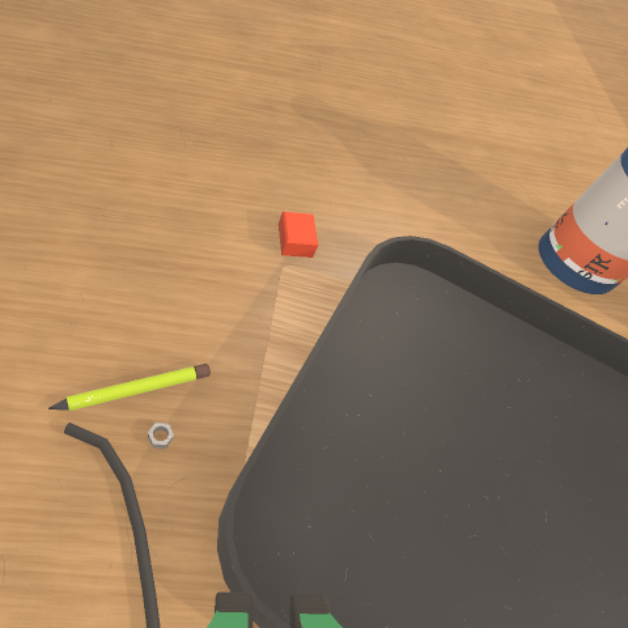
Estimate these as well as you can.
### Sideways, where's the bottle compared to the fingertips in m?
Right: 0.261 m.

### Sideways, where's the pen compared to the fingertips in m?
Left: 0.072 m.

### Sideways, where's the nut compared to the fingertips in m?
Left: 0.053 m.

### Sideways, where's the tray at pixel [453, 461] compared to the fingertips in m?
Right: 0.123 m.

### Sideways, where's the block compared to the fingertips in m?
Right: 0.034 m.

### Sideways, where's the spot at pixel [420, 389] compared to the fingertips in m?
Right: 0.111 m.

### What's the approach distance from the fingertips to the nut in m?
0.161 m.

